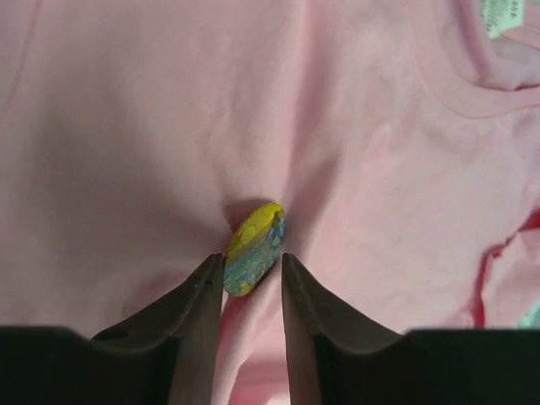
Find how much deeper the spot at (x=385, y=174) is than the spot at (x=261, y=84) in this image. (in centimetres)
Around 6.1 cm.
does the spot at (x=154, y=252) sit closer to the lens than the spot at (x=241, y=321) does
Yes.
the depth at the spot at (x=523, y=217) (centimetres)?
Around 33.1 cm.
